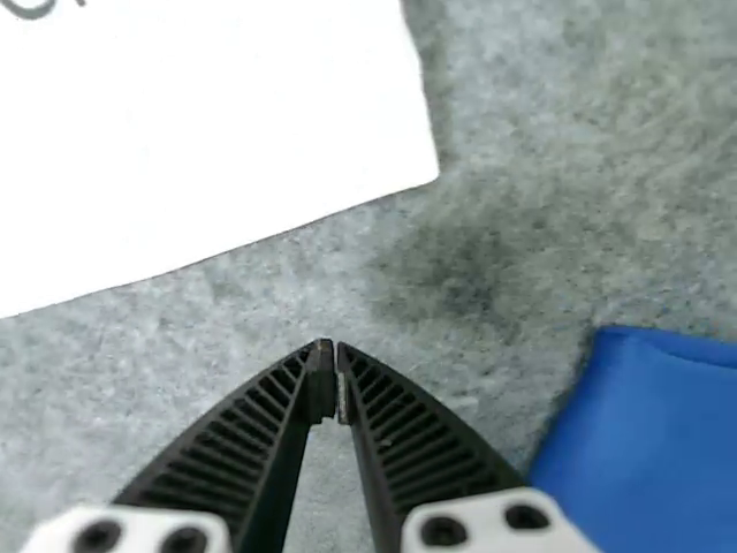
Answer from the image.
distance between the spot at (485, 36) and the spot at (48, 177) (inches) = 4.0
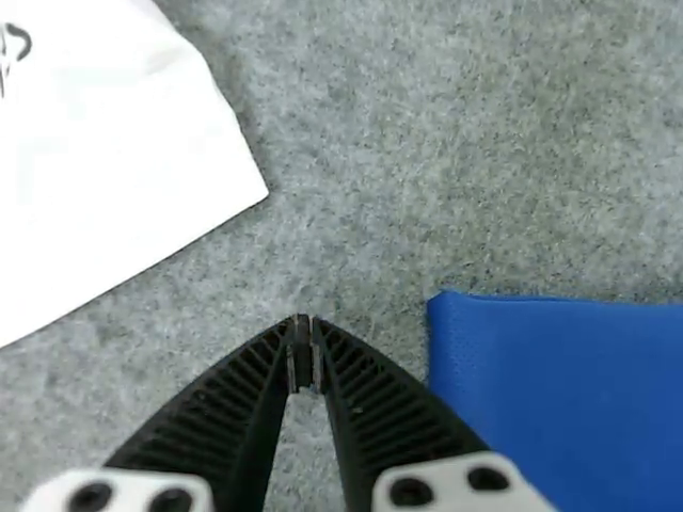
distance between the spot at (645, 309) and the spot at (545, 325) (inches) = 1.4
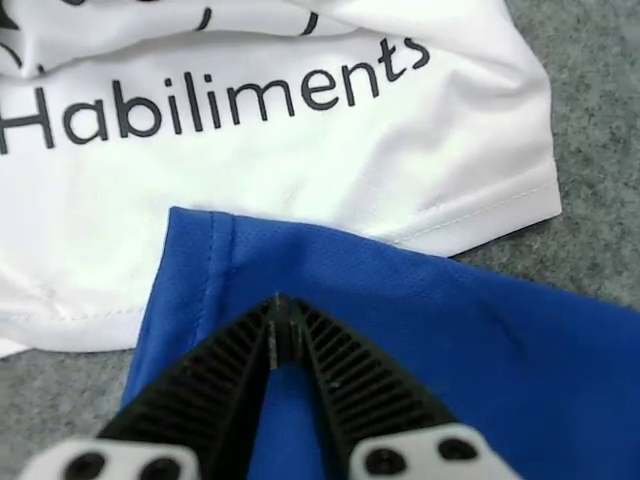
distance between the spot at (616, 412) and the spot at (19, 211) (inches) = 7.6
